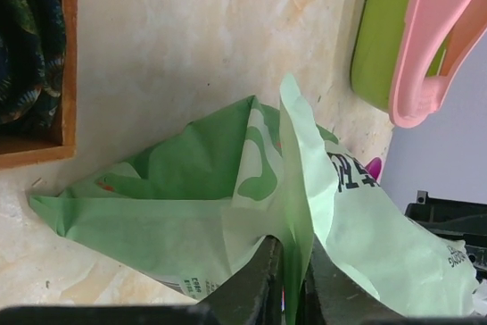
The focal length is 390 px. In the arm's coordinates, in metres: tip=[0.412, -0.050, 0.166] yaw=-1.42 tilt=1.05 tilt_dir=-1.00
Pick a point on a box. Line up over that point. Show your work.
Box: at (4, 151)
Spot straight below the gripper: (64, 153)
Offset right in the image: about -0.047 m
Offset up in the image: about 0.030 m
Image right, in the arm's axes = (cos(yaw), sin(yaw)) = (cos(-1.42), sin(-1.42)) = (0.150, -0.989)
Image up, in the arm's axes = (-sin(yaw), cos(yaw)) = (0.989, 0.150)
Move = offset right * image right + offset up * image up = -0.047 * (0.150, -0.989) + 0.030 * (0.989, 0.150) = (0.023, 0.051) m
New position = tip + move = (0.412, -0.050) + (0.023, 0.051) = (0.435, 0.001) m
Distance to move = sqrt(0.023^2 + 0.051^2) = 0.056 m
Lined up before moving (within 0.02 m)? 0.056 >= 0.02, so no
